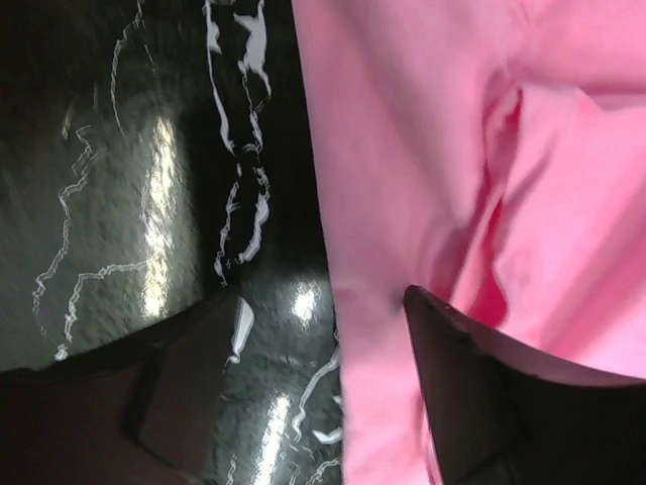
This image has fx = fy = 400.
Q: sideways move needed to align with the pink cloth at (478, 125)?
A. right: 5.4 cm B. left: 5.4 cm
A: A. right: 5.4 cm
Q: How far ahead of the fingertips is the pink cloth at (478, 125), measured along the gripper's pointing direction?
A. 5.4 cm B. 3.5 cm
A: B. 3.5 cm
